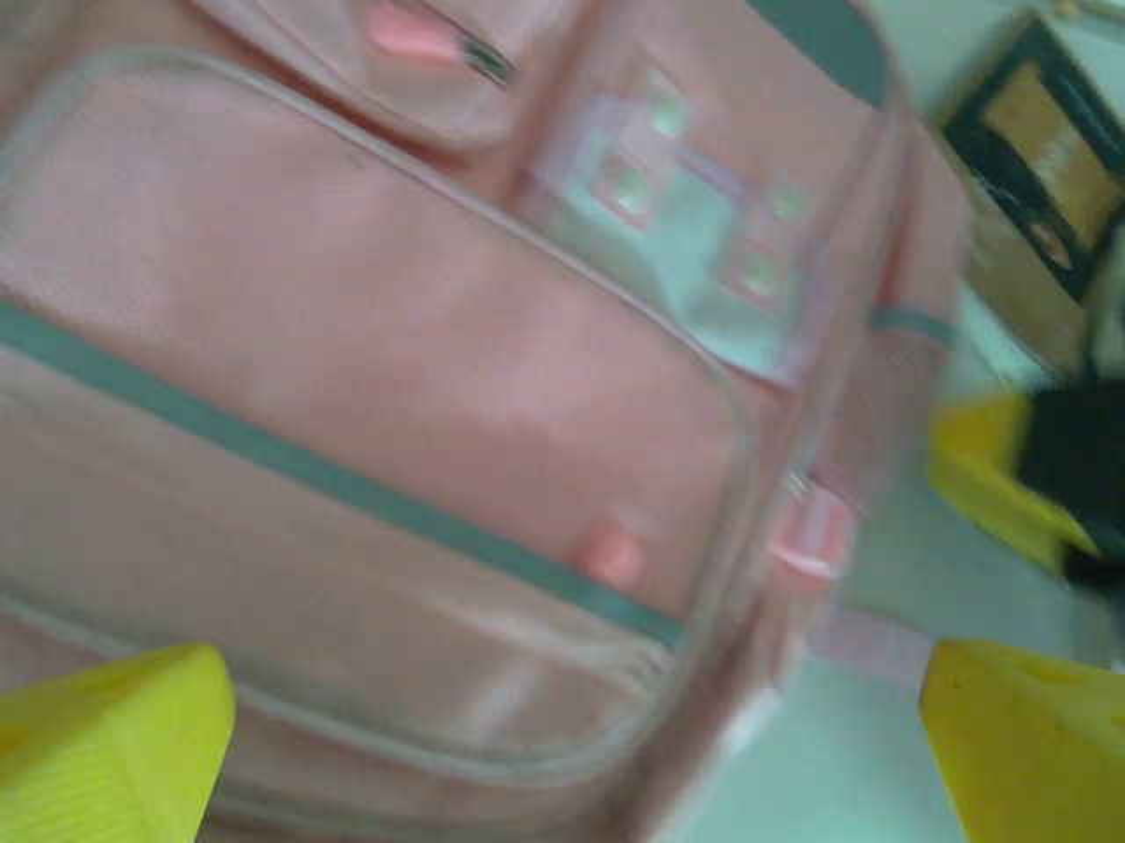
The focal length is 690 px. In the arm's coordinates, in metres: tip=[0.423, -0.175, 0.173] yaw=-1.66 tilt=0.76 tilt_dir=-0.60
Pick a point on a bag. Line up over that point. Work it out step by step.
Bag: pixel (440, 329)
Where the gripper would land: (420, 623)
Offset right in the image ≈ 0.002 m
Offset up in the image ≈ 0.077 m
Image right, in the arm's axes = (cos(yaw), sin(yaw)) = (cos(-1.66), sin(-1.66)) = (-0.089, -0.996)
Image up, in the arm's axes = (-sin(yaw), cos(yaw)) = (0.996, -0.089)
Move = offset right × image right + offset up × image up = 0.002 × (-0.089, -0.996) + 0.077 × (0.996, -0.089) = (0.077, -0.009) m
Target = tip + move = (0.423, -0.175) + (0.077, -0.009) = (0.500, -0.184) m
Length of the move = √(0.077² + (-0.009)²) = 0.078 m
Lined up before the move (within 0.02 m)? 0.078 ≥ 0.02, so no
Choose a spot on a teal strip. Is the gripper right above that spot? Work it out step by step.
Teal strip: pixel (911, 320)
Where the gripper would land: (420, 623)
Offset right in the image ≈ 0.206 m
Offset up in the image ≈ 0.112 m
Image right, in the arm's axes = (cos(yaw), sin(yaw)) = (cos(-1.66), sin(-1.66)) = (-0.089, -0.996)
Image up, in the arm's axes = (-sin(yaw), cos(yaw)) = (0.996, -0.089)
Move = offset right × image right + offset up × image up = 0.206 × (-0.089, -0.996) + 0.112 × (0.996, -0.089) = (0.093, -0.215) m
Target = tip + move = (0.423, -0.175) + (0.093, -0.215) = (0.516, -0.390) m
Length of the move = √(0.093² + (-0.215)²) = 0.234 m
Lined up (within 0.02 m)? 0.234 ≥ 0.02, so no
